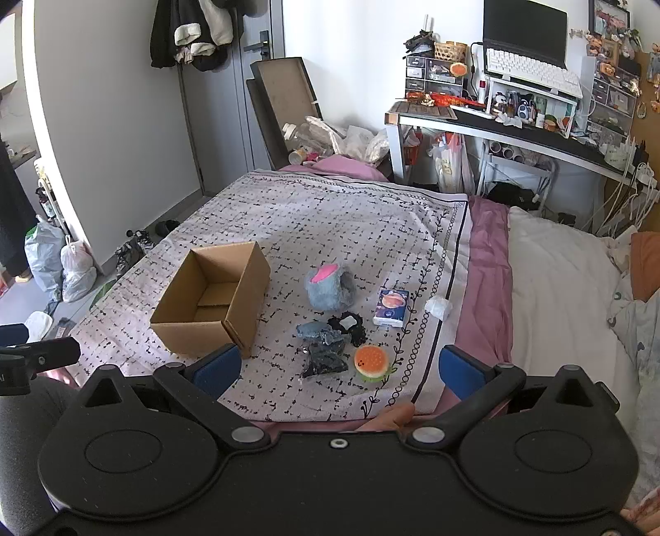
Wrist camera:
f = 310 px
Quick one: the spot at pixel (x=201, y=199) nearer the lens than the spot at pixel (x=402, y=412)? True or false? False
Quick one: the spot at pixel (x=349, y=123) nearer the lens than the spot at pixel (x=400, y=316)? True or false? False
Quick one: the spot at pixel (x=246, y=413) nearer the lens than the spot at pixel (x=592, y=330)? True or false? True
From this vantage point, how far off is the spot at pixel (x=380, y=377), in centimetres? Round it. 42 cm
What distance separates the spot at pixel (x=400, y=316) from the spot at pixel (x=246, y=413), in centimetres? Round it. 29 cm
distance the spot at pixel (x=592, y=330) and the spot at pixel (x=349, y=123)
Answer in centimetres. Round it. 127 cm
